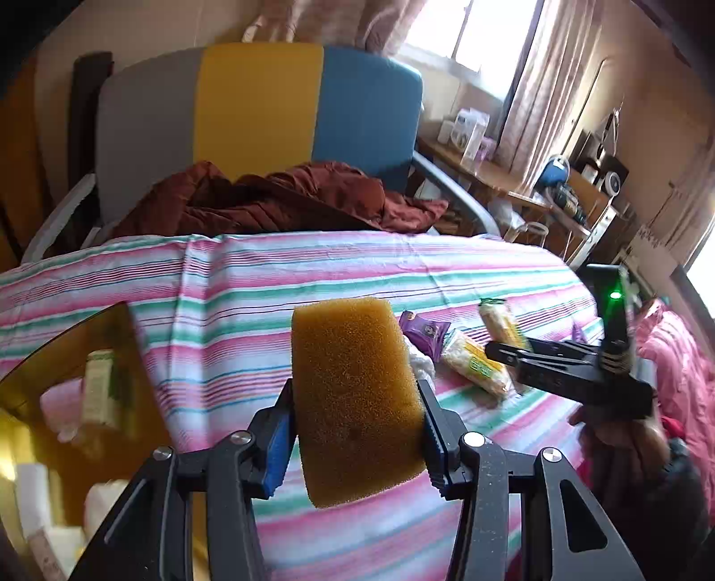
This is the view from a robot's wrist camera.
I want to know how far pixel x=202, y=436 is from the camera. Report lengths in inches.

~8 inches.

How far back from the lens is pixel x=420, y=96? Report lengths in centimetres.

~73 centimetres.

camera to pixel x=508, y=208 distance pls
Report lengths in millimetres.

~956 millimetres.

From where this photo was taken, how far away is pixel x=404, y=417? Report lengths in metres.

~0.09 metres.

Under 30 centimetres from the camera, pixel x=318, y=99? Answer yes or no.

No.

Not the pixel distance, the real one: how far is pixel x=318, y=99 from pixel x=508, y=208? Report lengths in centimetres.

~84 centimetres.

